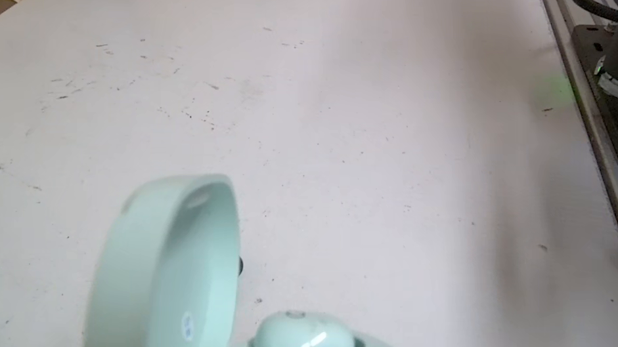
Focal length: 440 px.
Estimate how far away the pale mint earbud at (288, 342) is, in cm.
9.1
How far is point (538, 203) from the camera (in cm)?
30.8
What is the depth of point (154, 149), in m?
0.378
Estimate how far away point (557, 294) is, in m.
0.260
